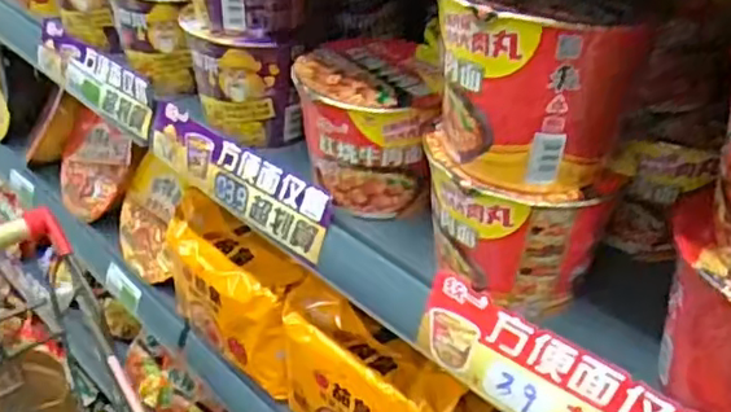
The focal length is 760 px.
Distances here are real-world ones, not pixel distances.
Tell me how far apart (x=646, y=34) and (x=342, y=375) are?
1.331 ft

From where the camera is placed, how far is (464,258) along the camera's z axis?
19.19 inches

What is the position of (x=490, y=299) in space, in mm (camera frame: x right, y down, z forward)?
(81, 61, 487)

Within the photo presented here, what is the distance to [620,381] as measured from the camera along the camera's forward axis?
433 mm

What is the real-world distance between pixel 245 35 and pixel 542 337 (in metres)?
0.333

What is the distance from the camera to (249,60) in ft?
2.005

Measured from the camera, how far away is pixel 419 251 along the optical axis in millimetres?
571

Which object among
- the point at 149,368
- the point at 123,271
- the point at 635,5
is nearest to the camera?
the point at 635,5

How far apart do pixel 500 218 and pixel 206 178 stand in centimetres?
31.8

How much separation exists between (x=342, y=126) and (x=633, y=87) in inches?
8.12

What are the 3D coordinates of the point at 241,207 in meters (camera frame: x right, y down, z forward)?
(-0.106, 0.002, 0.650)

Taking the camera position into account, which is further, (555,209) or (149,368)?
(149,368)

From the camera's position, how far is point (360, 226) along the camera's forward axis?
0.580 m

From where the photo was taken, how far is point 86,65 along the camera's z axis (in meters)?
0.793

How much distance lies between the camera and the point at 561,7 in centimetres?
39.4

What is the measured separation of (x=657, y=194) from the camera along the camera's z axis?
52.4cm

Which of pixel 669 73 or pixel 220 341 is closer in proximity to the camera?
pixel 669 73

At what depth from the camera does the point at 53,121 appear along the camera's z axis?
42.26 inches

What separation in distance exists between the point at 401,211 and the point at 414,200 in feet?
0.044

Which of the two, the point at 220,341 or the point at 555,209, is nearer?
the point at 555,209

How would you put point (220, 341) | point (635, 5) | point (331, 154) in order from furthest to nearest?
1. point (220, 341)
2. point (331, 154)
3. point (635, 5)

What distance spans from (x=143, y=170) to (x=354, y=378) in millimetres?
460

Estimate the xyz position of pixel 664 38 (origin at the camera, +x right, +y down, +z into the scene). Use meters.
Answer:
(0.198, -0.111, 0.499)
